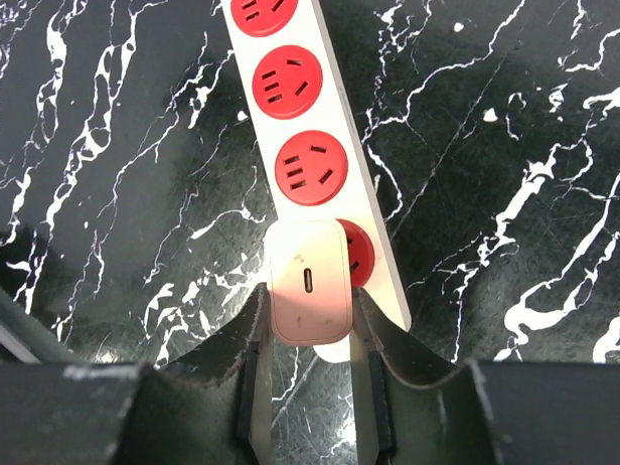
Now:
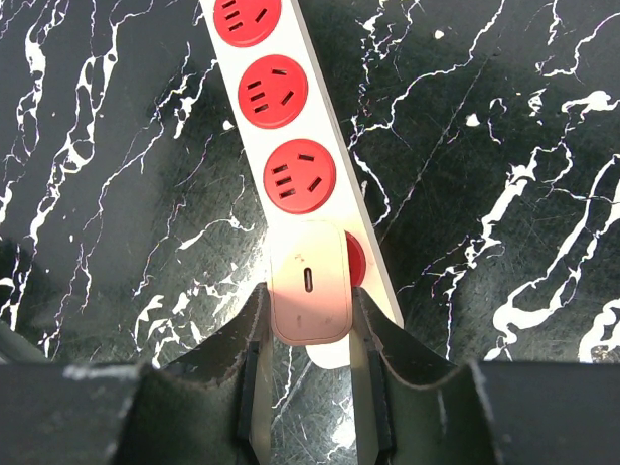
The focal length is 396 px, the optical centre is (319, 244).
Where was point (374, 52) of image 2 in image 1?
[392, 45]
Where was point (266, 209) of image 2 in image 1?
[276, 201]
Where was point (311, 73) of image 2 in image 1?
[326, 64]
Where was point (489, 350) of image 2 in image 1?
[499, 351]
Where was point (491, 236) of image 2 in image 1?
[505, 234]
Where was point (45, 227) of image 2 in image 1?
[61, 214]
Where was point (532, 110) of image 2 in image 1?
[553, 106]
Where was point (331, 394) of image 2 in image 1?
[337, 388]
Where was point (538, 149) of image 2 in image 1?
[558, 146]
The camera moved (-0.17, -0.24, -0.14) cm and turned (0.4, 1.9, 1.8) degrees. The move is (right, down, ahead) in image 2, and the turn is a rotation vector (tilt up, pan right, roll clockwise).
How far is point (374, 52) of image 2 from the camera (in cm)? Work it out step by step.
Match in image 1: (392, 45)
Lens distortion: small
Without the rotation = (392, 45) rotated by (-0.4, -1.9, -1.8) degrees = (372, 48)
Disparity in y = 48 - 52 = -4 px, too small to triangulate
Depth by eye ≈ 21.2 cm
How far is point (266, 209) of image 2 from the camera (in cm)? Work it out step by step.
Match in image 1: (276, 201)
Lens distortion: small
Without the rotation = (276, 201) rotated by (-0.4, -1.9, -1.8) degrees = (261, 205)
Disparity in x = 261 - 266 = -5 px, too small to triangulate
Depth by eye ≈ 19.6 cm
